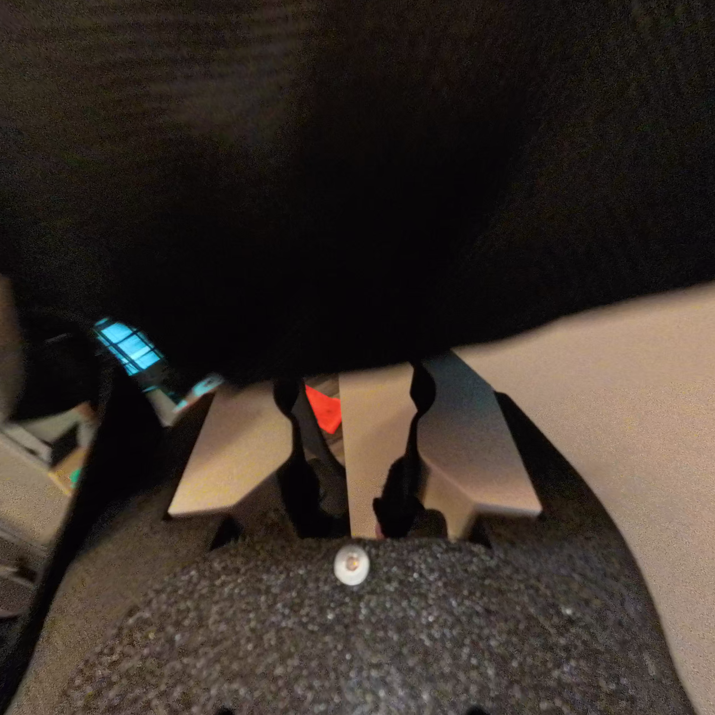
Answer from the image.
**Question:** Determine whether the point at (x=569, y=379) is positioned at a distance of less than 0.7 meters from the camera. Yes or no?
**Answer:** yes

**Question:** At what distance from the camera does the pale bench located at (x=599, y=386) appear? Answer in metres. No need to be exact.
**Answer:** 0.26 meters

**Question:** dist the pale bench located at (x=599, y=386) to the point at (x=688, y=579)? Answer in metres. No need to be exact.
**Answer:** 0.14 meters

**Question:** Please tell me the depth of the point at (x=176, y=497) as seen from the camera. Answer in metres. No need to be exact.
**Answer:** 0.06 meters

